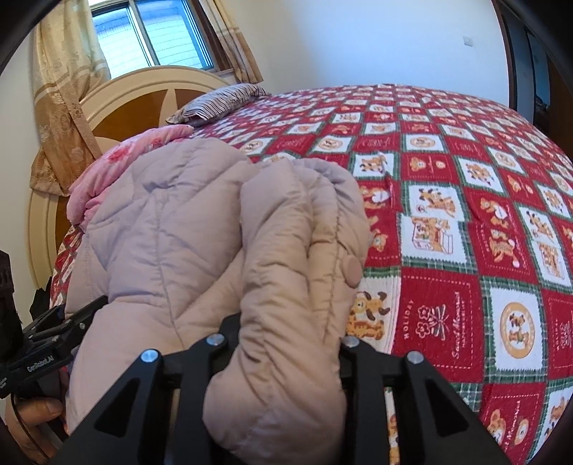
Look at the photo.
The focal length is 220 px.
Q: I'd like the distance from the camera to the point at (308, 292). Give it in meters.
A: about 0.089m
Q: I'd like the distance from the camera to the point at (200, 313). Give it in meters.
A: about 0.092m
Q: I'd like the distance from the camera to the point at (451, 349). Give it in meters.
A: about 0.114m
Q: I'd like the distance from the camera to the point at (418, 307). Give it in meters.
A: about 0.149m
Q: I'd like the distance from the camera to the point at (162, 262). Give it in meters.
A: about 0.101m
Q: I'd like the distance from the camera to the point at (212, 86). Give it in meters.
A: about 1.245m
